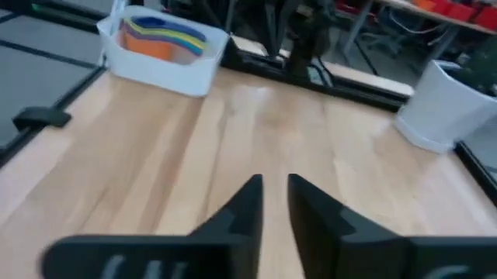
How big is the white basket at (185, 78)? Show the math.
Real span ≈ 18.9 cm
Edge pixels: (99, 32), (217, 66)
Span in pixels = √((217 − 99)² + (66 − 32)²) = 123 px
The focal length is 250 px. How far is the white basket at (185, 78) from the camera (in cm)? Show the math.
Depth = focal length × real span / span in pixels = 250 × 18.9 / 123 = 38.4 cm
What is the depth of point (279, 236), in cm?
28.9
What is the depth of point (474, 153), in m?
0.494
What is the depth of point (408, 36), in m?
3.142
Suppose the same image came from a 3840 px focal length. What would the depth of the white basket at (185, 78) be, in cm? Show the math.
Depth = focal length × real span / span in pixels = 3840 × 18.9 / 123 = 590.0 cm
